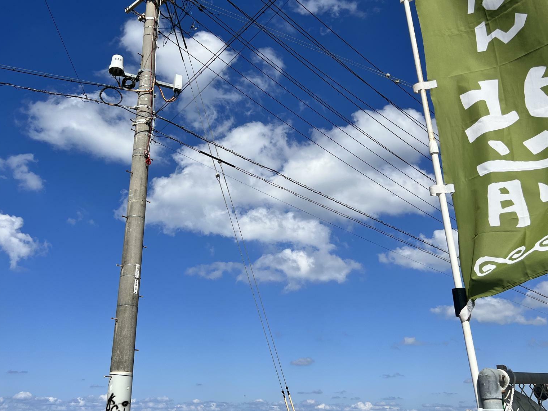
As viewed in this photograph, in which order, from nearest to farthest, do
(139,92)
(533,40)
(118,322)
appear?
(533,40) < (118,322) < (139,92)

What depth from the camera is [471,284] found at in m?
3.41

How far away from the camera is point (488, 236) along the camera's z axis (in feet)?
11.2

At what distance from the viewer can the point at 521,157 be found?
3.38 metres

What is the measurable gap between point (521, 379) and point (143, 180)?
8.20m

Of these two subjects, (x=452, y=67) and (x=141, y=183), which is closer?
(x=452, y=67)

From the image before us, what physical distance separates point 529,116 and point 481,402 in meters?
1.98

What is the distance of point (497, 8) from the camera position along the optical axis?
145 inches

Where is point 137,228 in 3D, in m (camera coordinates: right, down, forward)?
(-2.75, 0.45, 9.34)

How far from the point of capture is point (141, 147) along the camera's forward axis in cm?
1001

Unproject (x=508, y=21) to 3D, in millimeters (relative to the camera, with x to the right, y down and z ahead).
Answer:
(1731, -1370, 3600)

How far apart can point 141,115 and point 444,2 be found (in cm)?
769

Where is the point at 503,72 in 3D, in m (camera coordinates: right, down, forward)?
(1.68, -0.98, 3.57)

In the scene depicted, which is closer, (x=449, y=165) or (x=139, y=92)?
(x=449, y=165)

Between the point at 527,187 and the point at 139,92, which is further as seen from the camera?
the point at 139,92

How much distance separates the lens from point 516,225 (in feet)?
10.9

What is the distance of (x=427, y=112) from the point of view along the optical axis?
411 cm

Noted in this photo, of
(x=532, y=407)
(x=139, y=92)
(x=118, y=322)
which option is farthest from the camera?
(x=139, y=92)

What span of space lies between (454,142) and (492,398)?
1978 mm

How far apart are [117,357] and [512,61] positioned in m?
7.71

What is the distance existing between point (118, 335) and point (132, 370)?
684 mm

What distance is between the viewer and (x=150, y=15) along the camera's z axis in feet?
36.8

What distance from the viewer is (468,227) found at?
3.52m
